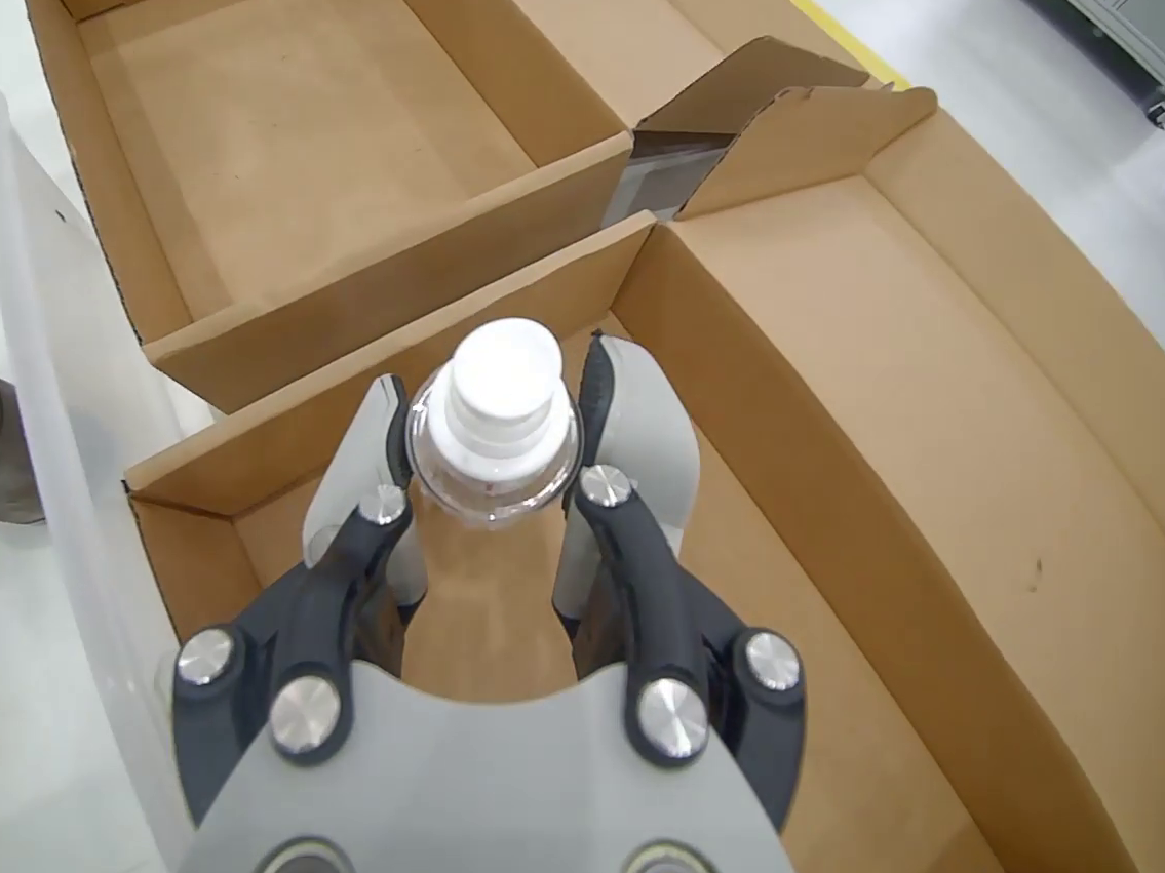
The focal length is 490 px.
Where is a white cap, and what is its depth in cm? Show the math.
Location: (502, 410)
Opposite edges: (455, 469), (554, 338)
Size in pixels = √((554 − 455)² + (469 − 338)²) = 164 px
Real size ≈ 3.2 cm
Distance from the camera = focal length × real size ÷ size in pixels = 490 × 3.2 ÷ 164 = 9.6 cm
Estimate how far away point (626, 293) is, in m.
0.23
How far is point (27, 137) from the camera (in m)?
0.27
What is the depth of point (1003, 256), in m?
0.27
